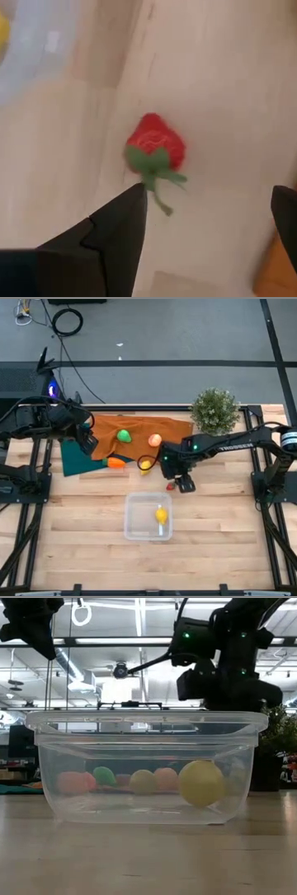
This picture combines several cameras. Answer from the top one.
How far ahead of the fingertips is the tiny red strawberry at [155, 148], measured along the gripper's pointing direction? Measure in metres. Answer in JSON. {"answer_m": 0.029}
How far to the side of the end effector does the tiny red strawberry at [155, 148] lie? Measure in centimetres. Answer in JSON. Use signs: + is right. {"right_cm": -2.3}
